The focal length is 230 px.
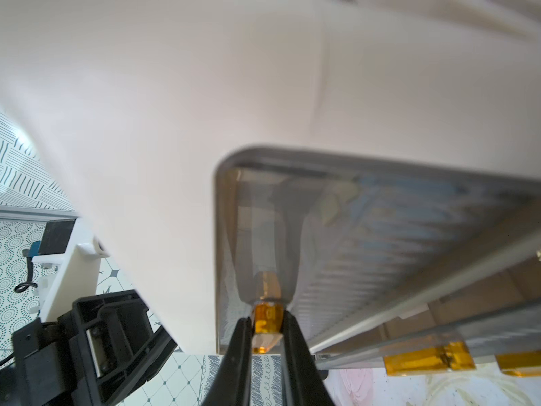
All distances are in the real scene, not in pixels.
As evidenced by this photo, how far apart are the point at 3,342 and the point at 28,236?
25.5 centimetres

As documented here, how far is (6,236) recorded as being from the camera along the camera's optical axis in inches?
24.27

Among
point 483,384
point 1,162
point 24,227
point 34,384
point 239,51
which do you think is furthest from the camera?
point 24,227

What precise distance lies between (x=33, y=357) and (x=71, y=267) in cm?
6.5

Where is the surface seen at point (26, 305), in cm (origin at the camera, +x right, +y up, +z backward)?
(-61.4, -23.9, -55.2)

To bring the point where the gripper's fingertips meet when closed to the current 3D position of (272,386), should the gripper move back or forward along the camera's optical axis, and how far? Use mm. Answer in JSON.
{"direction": "forward", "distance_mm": 490}

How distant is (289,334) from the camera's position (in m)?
0.08

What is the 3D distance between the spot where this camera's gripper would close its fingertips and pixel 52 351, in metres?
0.14

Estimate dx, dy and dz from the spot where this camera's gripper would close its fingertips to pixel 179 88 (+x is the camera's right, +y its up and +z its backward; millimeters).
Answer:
(-12, 66, 60)

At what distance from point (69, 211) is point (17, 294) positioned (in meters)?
0.22

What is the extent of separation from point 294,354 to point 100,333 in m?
0.15

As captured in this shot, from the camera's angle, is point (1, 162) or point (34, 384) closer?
point (34, 384)

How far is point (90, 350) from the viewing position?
0.458ft

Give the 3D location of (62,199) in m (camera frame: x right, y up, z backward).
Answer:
(-0.592, 0.009, -0.624)

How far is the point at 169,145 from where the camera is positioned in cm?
4.0

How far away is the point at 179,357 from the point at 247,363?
2.073 ft

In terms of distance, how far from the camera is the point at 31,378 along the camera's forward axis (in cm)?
12.5

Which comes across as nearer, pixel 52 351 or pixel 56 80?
pixel 56 80

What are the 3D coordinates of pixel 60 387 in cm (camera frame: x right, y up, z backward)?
(-11.9, -9.7, -12.6)

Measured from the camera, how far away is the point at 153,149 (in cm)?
4.0

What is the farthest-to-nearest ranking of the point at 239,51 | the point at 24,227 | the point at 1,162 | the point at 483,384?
the point at 24,227 → the point at 1,162 → the point at 483,384 → the point at 239,51

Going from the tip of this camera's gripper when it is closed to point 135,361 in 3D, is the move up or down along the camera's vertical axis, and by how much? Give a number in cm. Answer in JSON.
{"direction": "down", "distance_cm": 5.1}

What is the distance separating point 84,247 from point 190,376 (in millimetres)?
520

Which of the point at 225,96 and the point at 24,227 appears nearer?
the point at 225,96

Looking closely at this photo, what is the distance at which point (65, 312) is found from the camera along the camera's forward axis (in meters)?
0.17

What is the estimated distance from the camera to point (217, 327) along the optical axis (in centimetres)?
12.2

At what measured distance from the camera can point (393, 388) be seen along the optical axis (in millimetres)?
299
